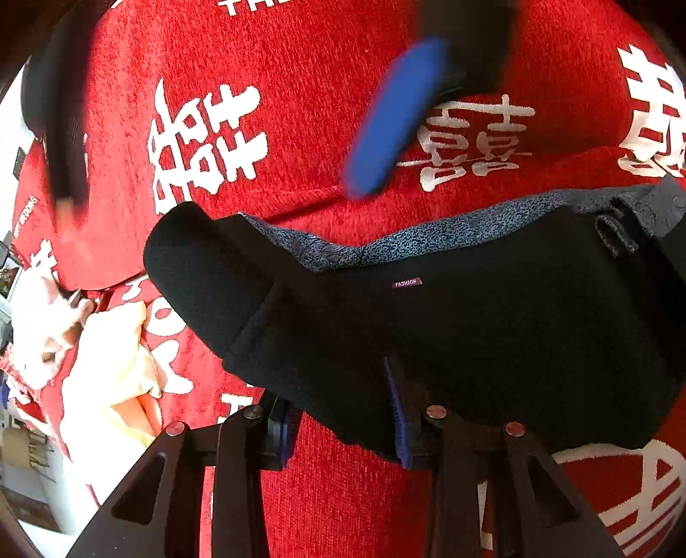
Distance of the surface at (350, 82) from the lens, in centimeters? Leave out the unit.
21.8

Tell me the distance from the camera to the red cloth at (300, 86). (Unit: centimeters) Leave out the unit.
21.9

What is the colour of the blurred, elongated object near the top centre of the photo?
Blue and black

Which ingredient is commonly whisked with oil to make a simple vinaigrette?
Vinegar

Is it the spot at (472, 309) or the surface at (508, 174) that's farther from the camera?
surface at (508, 174)

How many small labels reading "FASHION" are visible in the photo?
There is one such label visible.

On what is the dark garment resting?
On red fabric with white characters

